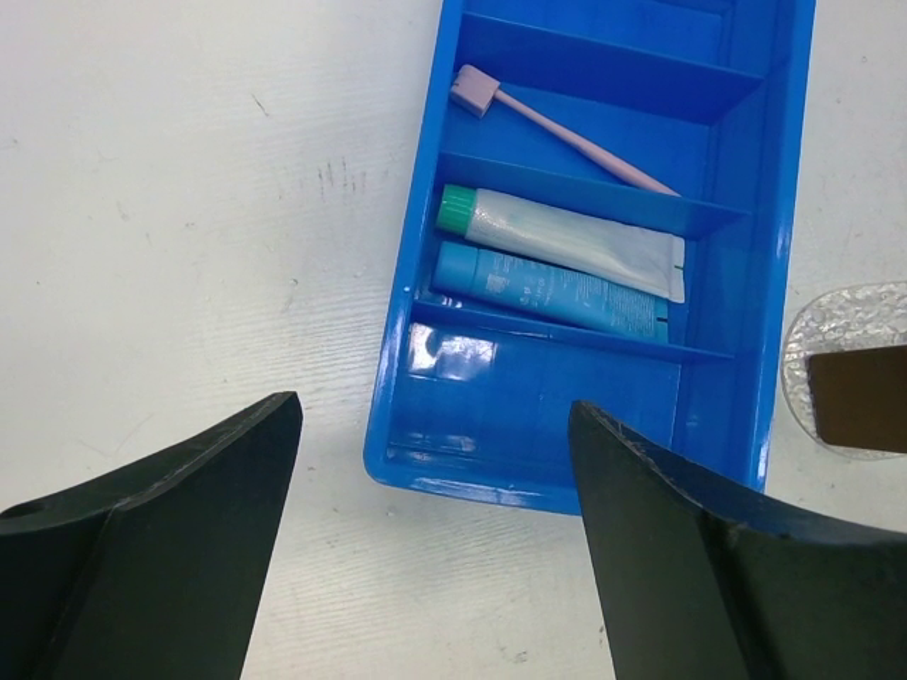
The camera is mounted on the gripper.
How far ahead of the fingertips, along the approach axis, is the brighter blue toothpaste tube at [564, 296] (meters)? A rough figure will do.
Something like 0.15 m.
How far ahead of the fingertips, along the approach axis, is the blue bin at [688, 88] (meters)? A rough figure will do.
Something like 0.26 m.
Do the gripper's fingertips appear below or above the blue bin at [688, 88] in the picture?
In the picture, the gripper's fingertips are below the blue bin at [688, 88].
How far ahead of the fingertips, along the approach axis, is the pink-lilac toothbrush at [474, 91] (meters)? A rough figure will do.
Something like 0.26 m.
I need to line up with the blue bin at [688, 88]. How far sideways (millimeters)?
It's 146 mm to the right.
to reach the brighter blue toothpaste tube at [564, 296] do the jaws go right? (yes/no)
yes
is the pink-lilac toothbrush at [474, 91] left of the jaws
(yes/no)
no
